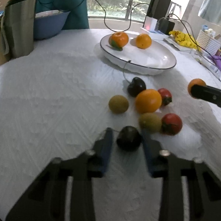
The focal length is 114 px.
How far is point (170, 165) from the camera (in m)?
0.06
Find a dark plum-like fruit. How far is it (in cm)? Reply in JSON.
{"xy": [129, 138], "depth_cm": 10.8}
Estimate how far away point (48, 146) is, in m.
0.10
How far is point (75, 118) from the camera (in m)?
0.13
